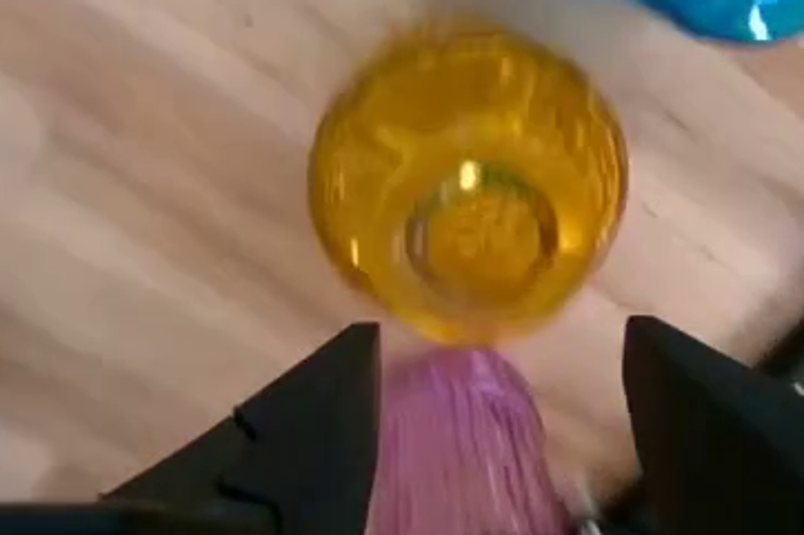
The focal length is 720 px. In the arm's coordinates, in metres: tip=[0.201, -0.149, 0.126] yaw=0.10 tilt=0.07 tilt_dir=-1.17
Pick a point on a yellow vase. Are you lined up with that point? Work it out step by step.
Yellow vase: at (469, 167)
Spot straight below the gripper: (485, 243)
Gap right in the image ≈ -0.003 m
Gap up in the image ≈ 0.015 m
Image right, in the arm's axes = (cos(yaw), sin(yaw)) = (cos(0.10), sin(0.10)) = (0.995, 0.100)
Image up, in the arm's axes = (-sin(yaw), cos(yaw)) = (-0.100, 0.995)
Move = gap right * image right + gap up * image up = -0.003 * (0.995, 0.100) + 0.015 * (-0.100, 0.995) = (-0.004, 0.015) m
Goal = tip + move = (0.201, -0.149) + (-0.004, 0.015) = (0.197, -0.134) m
Length of the move = sqrt((-0.004)^2 + 0.015^2) = 0.016 m
Lined up (within 0.02 m)? 0.016 < 0.02, so yes
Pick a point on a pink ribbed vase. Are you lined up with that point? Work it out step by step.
Pink ribbed vase: at (469, 513)
Spot straight below the gripper: (485, 243)
Gap right in the image ≈ 0.001 m
Gap up in the image ≈ -0.100 m
Image right, in the arm's axes = (cos(yaw), sin(yaw)) = (cos(0.10), sin(0.10)) = (0.995, 0.100)
Image up, in the arm's axes = (-sin(yaw), cos(yaw)) = (-0.100, 0.995)
Move = gap right * image right + gap up * image up = 0.001 * (0.995, 0.100) + (-0.100) * (-0.100, 0.995) = (0.011, -0.099) m
Goal = tip + move = (0.201, -0.149) + (0.011, -0.099) = (0.212, -0.248) m
Length of the move = sqrt(0.011^2 + (-0.099)^2) = 0.100 m
Lined up (within 0.02 m)? 0.100 >= 0.02, so no
